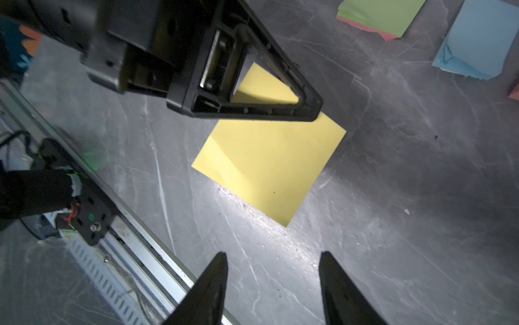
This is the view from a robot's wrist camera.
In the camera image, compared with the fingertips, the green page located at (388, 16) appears higher.
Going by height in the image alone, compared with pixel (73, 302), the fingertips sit higher.
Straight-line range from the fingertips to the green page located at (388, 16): 10.0 inches.
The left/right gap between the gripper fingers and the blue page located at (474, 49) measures 7.7 inches to the right.
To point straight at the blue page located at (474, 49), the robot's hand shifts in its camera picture up.
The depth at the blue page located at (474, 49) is 6.8 inches.
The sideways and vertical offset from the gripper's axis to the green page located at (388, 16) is 5.0 inches to the right and 5.0 inches up.
